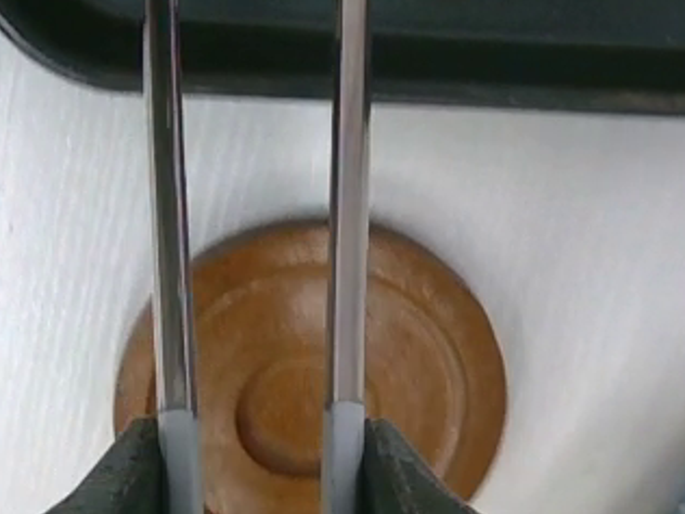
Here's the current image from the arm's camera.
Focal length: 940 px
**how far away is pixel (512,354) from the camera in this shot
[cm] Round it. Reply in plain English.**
The distance from the camera to pixel (512,354) is 27 cm.

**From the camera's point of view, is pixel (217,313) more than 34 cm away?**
No.

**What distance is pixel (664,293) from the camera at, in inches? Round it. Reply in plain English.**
The depth of pixel (664,293) is 11 in.

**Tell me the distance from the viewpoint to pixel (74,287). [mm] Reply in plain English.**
In this image, the depth of pixel (74,287) is roughly 247 mm.

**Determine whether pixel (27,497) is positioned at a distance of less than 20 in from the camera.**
Yes.

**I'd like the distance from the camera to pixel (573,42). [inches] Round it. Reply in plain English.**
The estimated depth of pixel (573,42) from the camera is 10 in.

